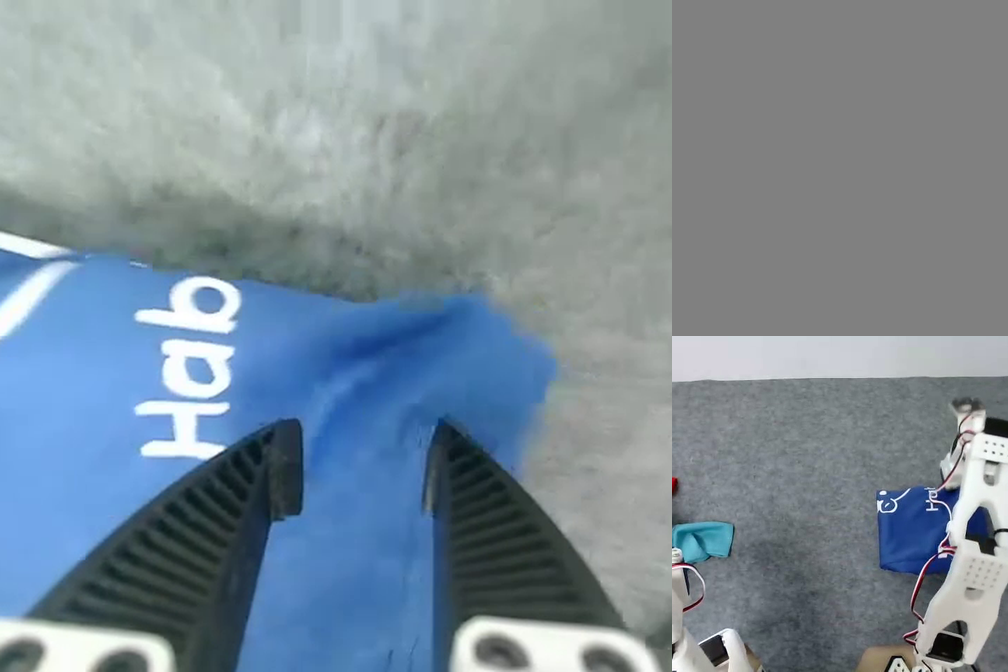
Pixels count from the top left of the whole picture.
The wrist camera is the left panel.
Q1. Say the depth of the spot at (183, 143). (Unit: cm) Tell me briefly.
A1. The spot at (183, 143) sits about 15.4 centimetres away.

Q2. The spot at (242, 144) is how far from the spot at (622, 213) in cm? Tell me briefly.
A2. Somewhere around 9.7 centimetres.

Q3. Check whether the distance from the camera to the spot at (242, 144) is below 9 centimetres.
A3. no

Q4. How far back from the lens is the spot at (622, 213) in cm? Tell me briefly.
A4. Its depth is about 16.1 centimetres.

Q5. In this picture, how far from the camera is the spot at (109, 237) in cm? Tell me briefly.
A5. The depth is 16.3 centimetres.

Q6. Please tell me the depth of the spot at (101, 245) as seen from the camera. (Unit: cm) Tell me briefly.
A6. 16.3 centimetres or so.

Q7. What depth would a depth sensor at the camera report for the spot at (200, 52) in cm? Tell me briefly.
A7. The camera is 14.6 centimetres from the spot at (200, 52).

Q8. How far into the scene is the spot at (578, 214), counting from the camera in cm? Tell me briefly.
A8. Its depth is about 16.1 centimetres.

